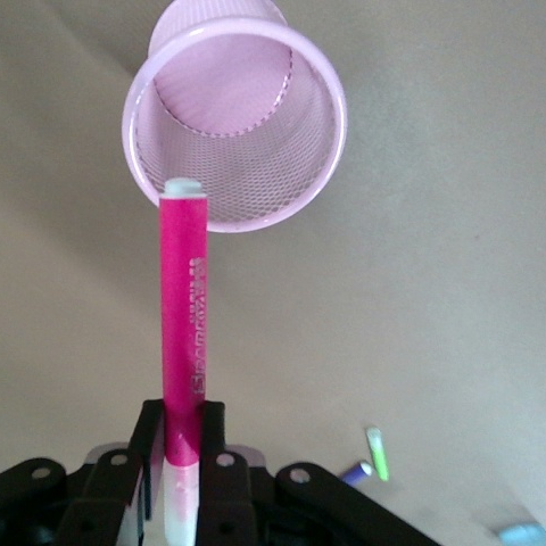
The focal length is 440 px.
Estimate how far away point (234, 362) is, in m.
0.44
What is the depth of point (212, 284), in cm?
36.3
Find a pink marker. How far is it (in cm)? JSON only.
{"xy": [182, 204], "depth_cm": 12.2}
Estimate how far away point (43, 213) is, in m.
0.31
